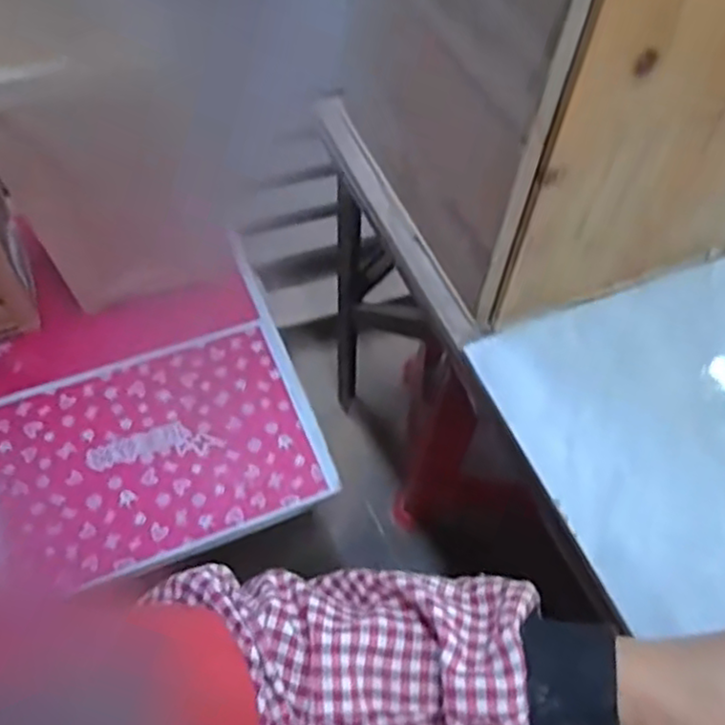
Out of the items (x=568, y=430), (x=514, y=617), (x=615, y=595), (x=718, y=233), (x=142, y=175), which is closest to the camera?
(x=514, y=617)

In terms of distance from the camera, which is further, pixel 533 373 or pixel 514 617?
pixel 533 373

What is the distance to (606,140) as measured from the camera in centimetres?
52.3

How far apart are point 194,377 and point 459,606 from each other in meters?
0.67

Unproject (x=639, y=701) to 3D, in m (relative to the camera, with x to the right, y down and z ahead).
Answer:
(0.123, 0.152, 0.307)

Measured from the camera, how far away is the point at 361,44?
75.8 cm

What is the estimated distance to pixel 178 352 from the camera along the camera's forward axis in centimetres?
97.7

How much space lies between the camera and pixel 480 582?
1.231 ft

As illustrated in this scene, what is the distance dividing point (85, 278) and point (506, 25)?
0.68 metres

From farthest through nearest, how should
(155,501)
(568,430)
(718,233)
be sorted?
(155,501) → (718,233) → (568,430)

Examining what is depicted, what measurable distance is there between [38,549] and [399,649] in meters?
0.62

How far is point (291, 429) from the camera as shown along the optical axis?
2.979ft

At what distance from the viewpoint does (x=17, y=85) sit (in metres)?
0.75

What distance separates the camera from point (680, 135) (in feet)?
1.81

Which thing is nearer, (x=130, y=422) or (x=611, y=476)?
(x=611, y=476)

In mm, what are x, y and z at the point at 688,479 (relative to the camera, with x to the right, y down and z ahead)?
(278, 102, 593)

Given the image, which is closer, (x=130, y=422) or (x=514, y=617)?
(x=514, y=617)

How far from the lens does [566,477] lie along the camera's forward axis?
1.927 ft

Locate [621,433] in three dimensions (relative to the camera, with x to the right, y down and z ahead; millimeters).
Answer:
(227, 64, 613)

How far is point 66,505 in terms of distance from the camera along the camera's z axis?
2.797 feet

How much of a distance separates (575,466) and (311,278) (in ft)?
3.18

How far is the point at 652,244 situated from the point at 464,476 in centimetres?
55.4

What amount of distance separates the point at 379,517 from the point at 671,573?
77.7 centimetres
